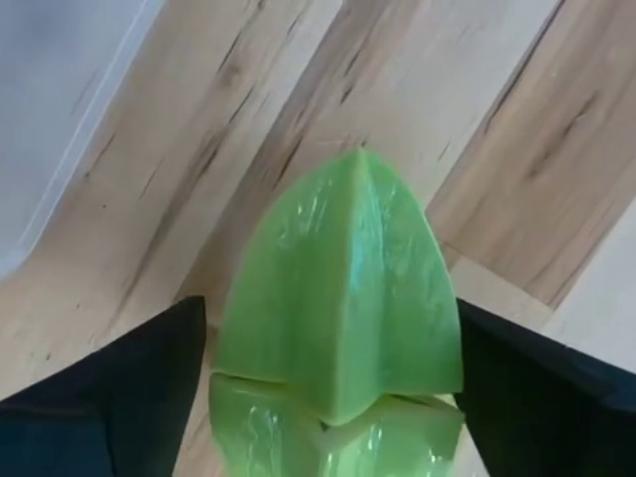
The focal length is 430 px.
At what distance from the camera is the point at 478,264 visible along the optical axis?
114 millimetres

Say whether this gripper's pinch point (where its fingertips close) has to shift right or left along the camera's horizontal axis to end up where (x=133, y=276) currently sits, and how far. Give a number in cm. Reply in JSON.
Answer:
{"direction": "left", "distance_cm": 4.9}

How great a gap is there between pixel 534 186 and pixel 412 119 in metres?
0.035

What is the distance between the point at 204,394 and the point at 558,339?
95mm

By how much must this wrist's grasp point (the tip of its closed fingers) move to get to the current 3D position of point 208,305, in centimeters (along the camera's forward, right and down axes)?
(0.0, -3.0, -0.2)

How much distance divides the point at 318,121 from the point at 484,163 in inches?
1.68

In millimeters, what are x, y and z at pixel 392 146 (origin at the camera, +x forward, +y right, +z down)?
(108, 18, -23)

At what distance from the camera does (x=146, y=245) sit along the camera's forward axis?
0.349 ft

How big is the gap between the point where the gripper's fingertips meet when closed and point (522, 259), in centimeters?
5.3

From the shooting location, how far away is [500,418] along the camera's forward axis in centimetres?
8.1

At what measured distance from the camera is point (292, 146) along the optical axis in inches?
4.18

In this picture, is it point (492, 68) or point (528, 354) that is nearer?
point (528, 354)

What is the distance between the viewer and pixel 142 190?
0.104 m

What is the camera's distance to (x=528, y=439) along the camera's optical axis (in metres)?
0.074

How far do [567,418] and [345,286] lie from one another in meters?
0.038

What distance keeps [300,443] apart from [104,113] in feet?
0.286

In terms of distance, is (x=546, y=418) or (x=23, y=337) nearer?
(x=546, y=418)

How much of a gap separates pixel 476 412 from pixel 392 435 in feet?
0.068

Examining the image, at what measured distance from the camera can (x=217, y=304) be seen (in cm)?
11.0

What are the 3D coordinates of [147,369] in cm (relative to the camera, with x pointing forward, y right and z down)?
(6.9, -2.8, 2.2)

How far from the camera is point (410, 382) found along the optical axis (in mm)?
81

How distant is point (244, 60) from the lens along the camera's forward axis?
0.103 meters

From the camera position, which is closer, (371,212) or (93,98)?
(371,212)

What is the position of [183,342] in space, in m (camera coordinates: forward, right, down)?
(0.085, -0.027, 0.021)

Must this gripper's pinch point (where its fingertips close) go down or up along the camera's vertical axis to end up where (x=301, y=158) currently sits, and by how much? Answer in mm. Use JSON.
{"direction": "up", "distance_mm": 39}
